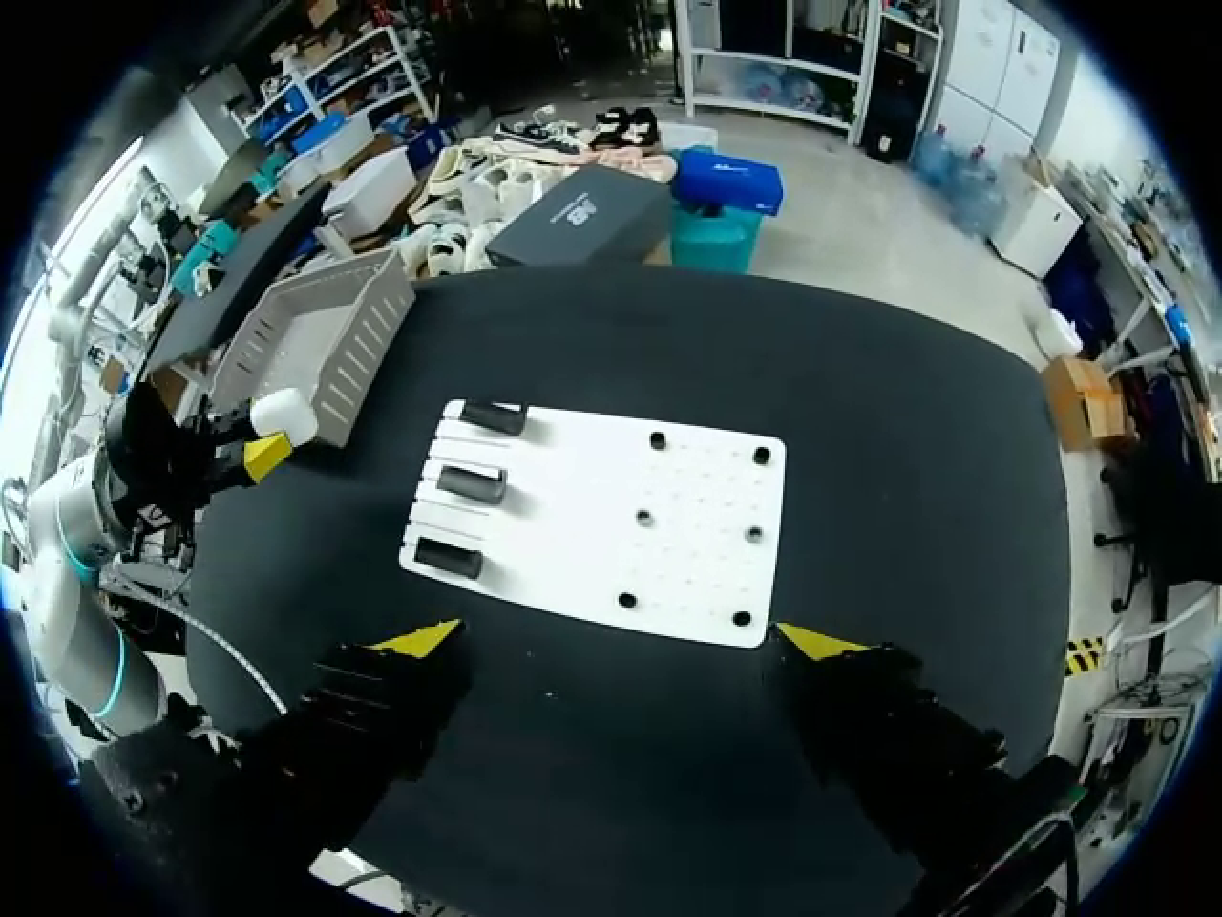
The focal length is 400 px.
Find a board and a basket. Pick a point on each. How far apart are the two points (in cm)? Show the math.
Board: pixel (631, 478), depth ≈ 30.3 cm
Basket: pixel (317, 337), depth ≈ 44.7 cm
Difference in the image plane ≈ 50.2 cm
Depth difference = 44.7 − 30.3 = 14.4 cm
Distance = √(difference in the image plane² + depth difference²) = √(50.2² + 14.4²) = 52.2 cm
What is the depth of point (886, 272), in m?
1.273
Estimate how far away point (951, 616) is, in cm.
23.6
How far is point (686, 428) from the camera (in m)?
0.310
